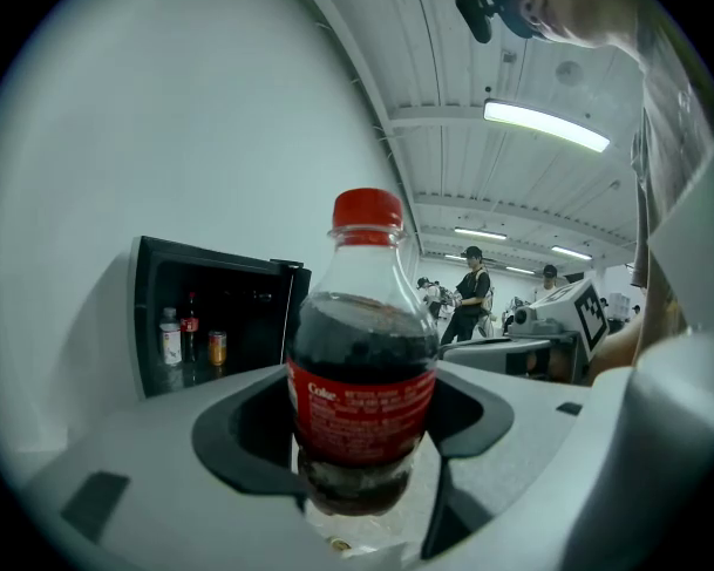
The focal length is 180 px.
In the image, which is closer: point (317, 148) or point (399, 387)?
point (399, 387)

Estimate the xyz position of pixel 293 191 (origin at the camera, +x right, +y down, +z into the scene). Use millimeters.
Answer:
(-373, -551, 935)

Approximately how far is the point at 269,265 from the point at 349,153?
141.8cm

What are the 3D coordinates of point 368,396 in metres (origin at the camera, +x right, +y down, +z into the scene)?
(0.004, 0.042, 0.060)

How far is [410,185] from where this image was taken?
2818mm

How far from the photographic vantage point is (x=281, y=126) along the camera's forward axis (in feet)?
2.302

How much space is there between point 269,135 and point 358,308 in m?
1.059

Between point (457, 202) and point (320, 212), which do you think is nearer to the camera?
point (320, 212)

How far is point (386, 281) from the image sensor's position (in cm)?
7.6

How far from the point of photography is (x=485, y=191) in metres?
2.342

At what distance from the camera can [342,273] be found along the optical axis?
80mm

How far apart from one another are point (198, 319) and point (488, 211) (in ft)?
12.520

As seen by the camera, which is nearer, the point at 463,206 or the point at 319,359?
the point at 319,359

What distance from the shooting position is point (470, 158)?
1.773 m

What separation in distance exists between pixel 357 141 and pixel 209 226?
57.64 inches

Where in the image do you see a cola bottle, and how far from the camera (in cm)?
(362, 368), 6.0 cm

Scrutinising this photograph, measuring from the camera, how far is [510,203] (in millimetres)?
2382

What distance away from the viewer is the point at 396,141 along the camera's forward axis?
1.661 metres
